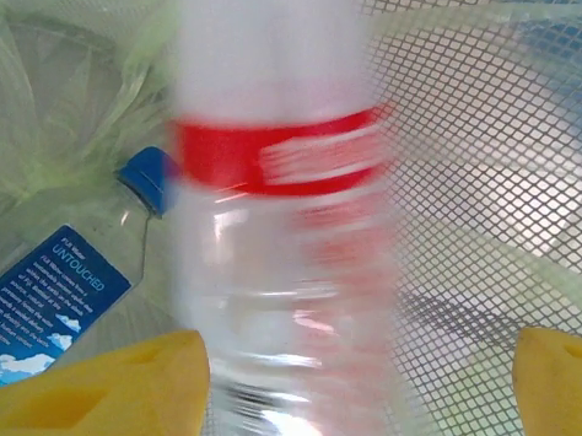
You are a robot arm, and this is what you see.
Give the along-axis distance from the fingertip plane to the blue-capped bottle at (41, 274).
approximately 8.0cm
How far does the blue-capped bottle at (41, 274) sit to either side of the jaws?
left: 12.2cm
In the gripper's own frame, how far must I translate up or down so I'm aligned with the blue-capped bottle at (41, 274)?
down: 4.3cm
